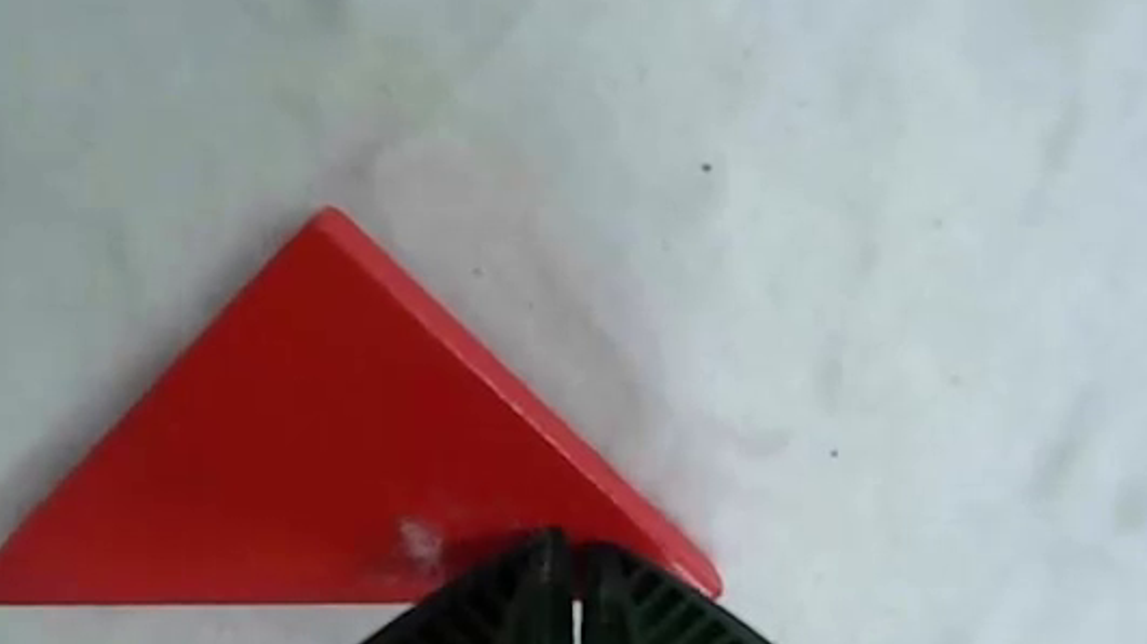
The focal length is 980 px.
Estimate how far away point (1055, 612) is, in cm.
13.7
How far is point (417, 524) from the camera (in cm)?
12.4
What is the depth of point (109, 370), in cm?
12.2
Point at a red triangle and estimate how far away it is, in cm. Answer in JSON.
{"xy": [333, 448], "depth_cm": 12.0}
